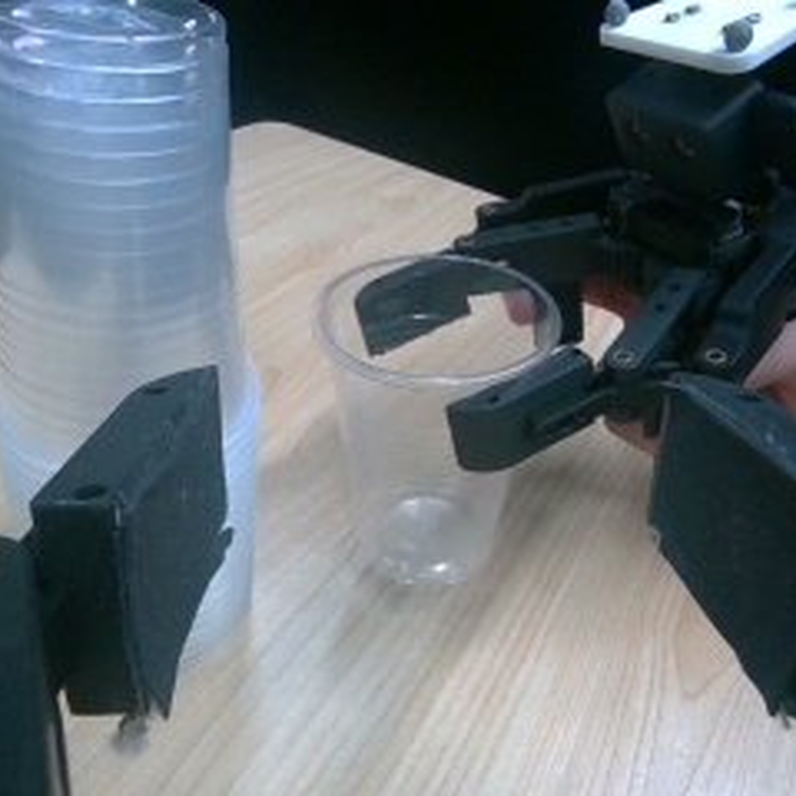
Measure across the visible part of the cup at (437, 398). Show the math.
Real size ~ 10.9 cm
Edge pixels: (437, 257), (437, 582)
Apparent size = 582 - 257 = 325 px
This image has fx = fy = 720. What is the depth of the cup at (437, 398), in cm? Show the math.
Distance from the camera = focal length * real size / apparent size = 720 * 10.9 / 325 = 24.1 cm
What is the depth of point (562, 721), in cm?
23.3
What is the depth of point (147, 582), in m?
0.073
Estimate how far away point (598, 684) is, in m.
0.246
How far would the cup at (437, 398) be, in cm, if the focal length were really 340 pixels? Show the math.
Distance from the camera = focal length * real size / apparent size = 340 * 10.9 / 325 = 11.4 cm
